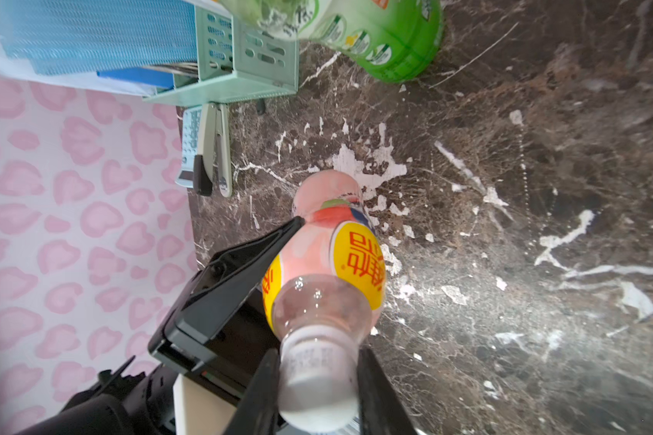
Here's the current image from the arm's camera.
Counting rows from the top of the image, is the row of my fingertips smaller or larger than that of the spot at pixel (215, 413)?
smaller
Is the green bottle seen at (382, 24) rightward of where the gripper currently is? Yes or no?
yes
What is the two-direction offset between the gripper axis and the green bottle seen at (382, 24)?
right by 4.0 cm, up by 11.8 cm
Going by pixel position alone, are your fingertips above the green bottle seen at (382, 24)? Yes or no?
no
